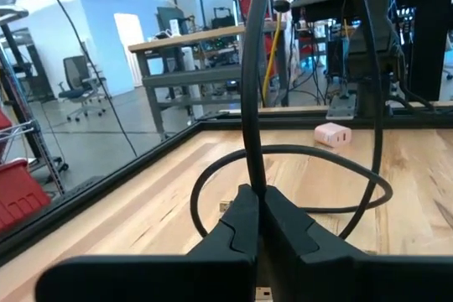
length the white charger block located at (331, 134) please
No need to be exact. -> Tip to tip, the white charger block located at (331, 134) measures about 57 mm.
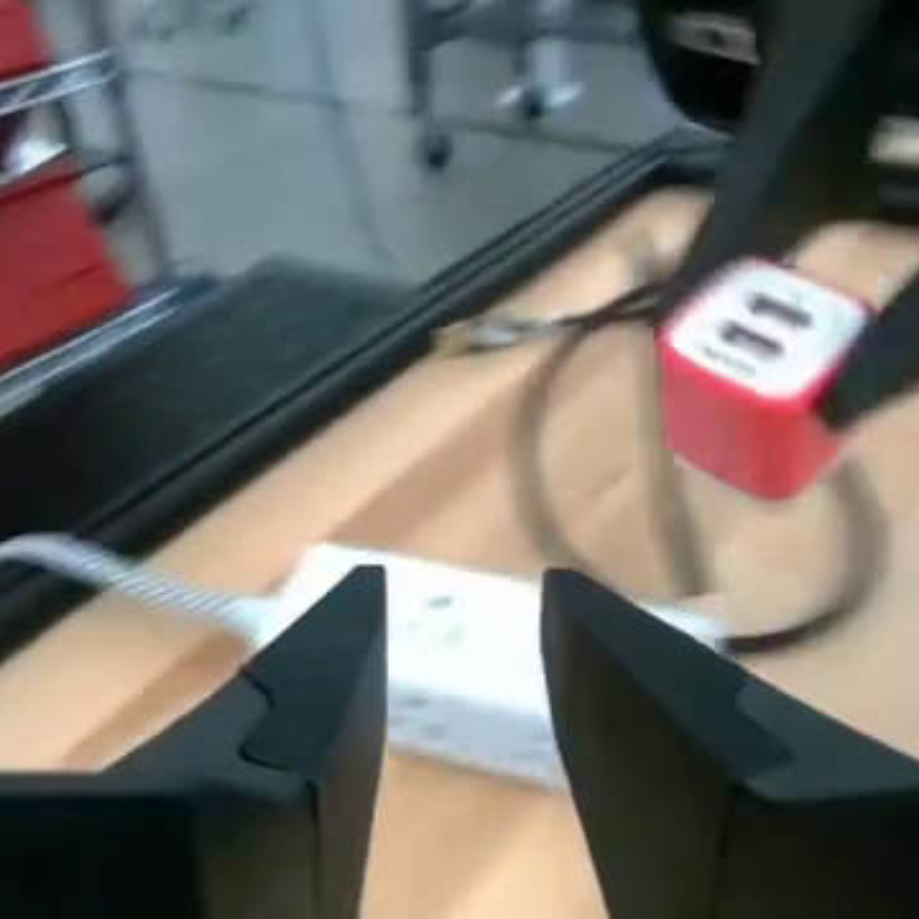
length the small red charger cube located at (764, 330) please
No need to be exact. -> Tip to tip, the small red charger cube located at (764, 330) measures about 42 mm.
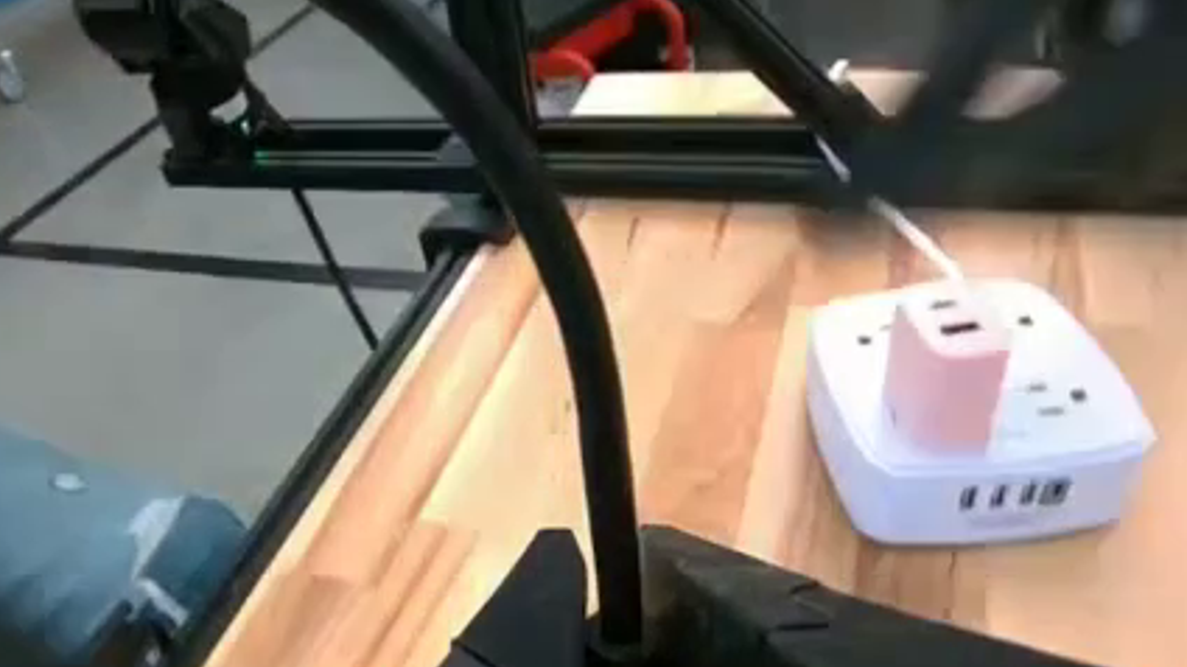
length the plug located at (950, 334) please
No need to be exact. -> Tip to tip, the plug located at (950, 334) measures about 57 mm.
